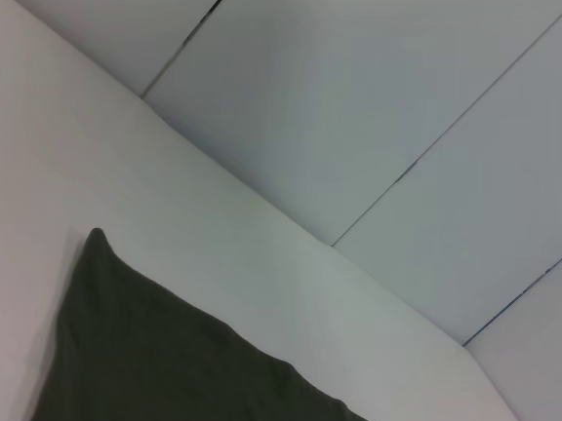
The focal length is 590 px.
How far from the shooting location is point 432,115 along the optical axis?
866mm

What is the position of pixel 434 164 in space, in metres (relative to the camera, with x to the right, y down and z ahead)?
(0.232, -0.070, 0.902)

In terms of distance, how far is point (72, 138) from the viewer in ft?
1.80

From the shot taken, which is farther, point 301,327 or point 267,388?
point 301,327

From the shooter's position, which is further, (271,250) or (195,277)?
(271,250)

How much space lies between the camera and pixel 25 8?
2.447 feet

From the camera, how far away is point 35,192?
0.43m

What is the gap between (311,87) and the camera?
81.9 centimetres

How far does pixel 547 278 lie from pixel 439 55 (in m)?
0.46

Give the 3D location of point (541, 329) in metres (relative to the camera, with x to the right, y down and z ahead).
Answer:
(0.432, 0.198, 0.998)

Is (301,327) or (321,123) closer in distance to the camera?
(301,327)

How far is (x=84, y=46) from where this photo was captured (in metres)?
0.78

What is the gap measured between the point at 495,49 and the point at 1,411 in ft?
2.55

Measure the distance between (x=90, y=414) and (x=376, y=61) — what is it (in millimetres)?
644

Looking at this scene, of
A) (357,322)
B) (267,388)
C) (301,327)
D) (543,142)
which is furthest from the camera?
(543,142)

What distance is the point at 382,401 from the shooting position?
1.972 feet

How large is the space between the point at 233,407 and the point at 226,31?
528 mm

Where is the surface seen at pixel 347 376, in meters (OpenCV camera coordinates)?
(0.065, 0.163, 0.583)

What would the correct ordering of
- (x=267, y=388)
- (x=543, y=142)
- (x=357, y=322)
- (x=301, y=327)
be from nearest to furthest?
1. (x=267, y=388)
2. (x=301, y=327)
3. (x=357, y=322)
4. (x=543, y=142)

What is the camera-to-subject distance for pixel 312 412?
468 mm

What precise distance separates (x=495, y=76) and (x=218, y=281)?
0.54 meters

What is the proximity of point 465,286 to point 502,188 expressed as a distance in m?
0.18

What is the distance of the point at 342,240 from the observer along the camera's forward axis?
3.066 feet
